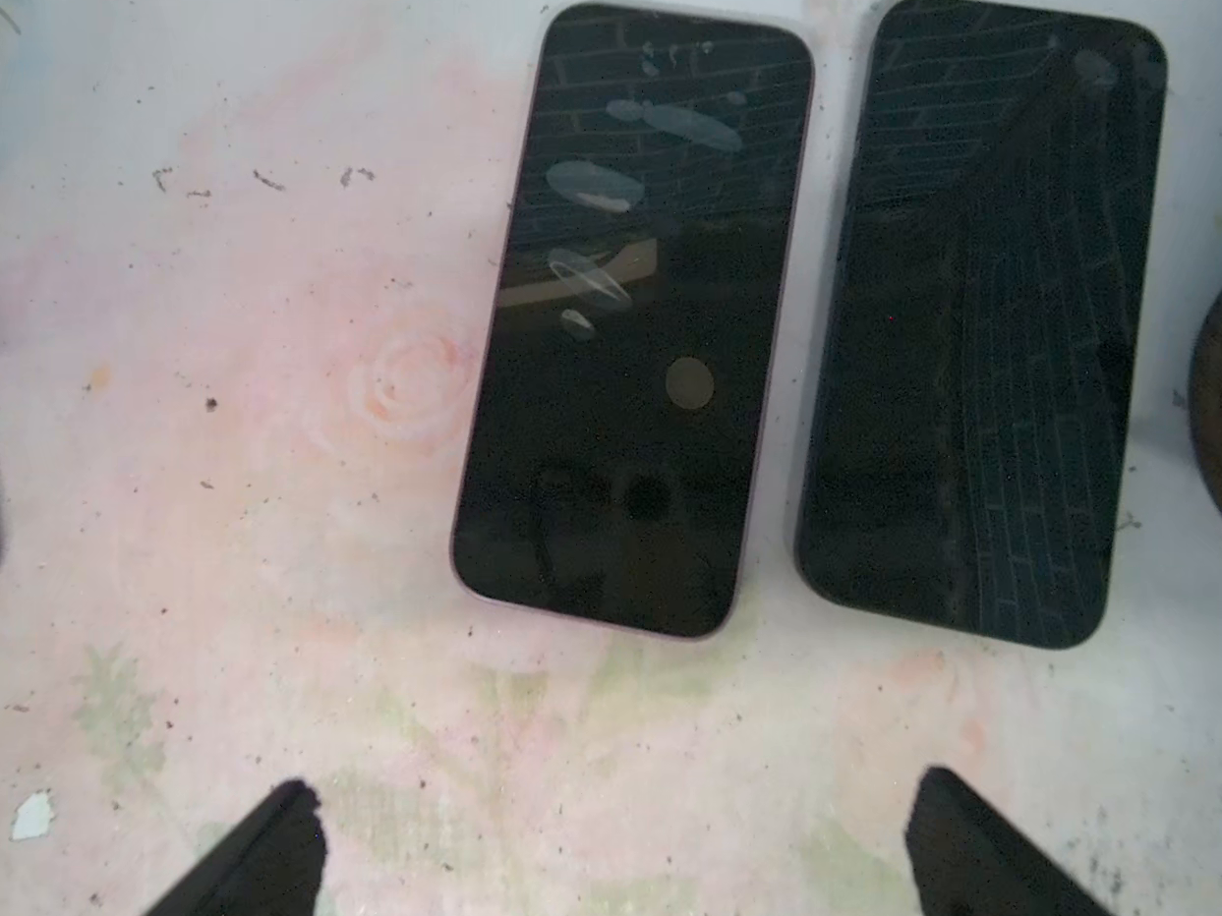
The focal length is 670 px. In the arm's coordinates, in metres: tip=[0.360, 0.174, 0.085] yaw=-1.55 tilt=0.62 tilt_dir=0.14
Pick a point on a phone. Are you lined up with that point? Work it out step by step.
Phone: at (600, 527)
Where the gripper would land if it went straight down: (624, 692)
Gap right in the image ≈ -0.005 m
Gap up in the image ≈ 0.037 m
Image right, in the arm's axes = (cos(yaw), sin(yaw)) = (cos(-1.55), sin(-1.55)) = (0.021, -1.000)
Image up, in the arm's axes = (-sin(yaw), cos(yaw)) = (1.000, 0.021)
Move = gap right × image right + gap up × image up = -0.005 × (0.021, -1.000) + 0.037 × (1.000, 0.021) = (0.037, 0.006) m
New position = tip + move = (0.360, 0.174) + (0.037, 0.006) = (0.397, 0.180) m
Length of the move = √(0.037² + 0.006²) = 0.037 m
Lined up (within 0.02 m)? 0.037 ≥ 0.02, so no
